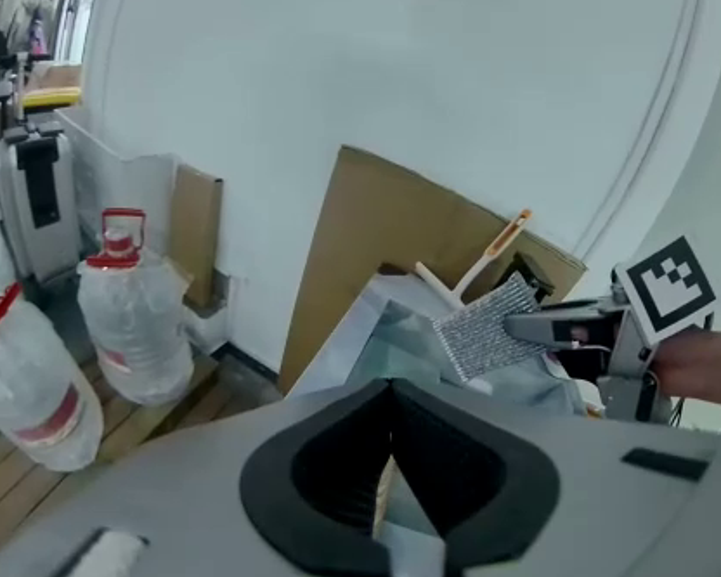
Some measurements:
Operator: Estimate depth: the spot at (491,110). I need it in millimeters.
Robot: 401 millimeters from the camera.
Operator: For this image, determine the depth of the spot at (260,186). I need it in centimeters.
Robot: It's about 67.5 centimeters away.
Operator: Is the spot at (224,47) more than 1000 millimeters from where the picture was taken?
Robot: no
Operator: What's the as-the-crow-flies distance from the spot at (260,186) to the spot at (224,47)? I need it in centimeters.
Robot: It comes to 42.6 centimeters.
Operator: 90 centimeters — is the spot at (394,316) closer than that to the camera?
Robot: yes
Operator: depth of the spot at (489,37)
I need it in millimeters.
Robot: Around 331 millimeters.
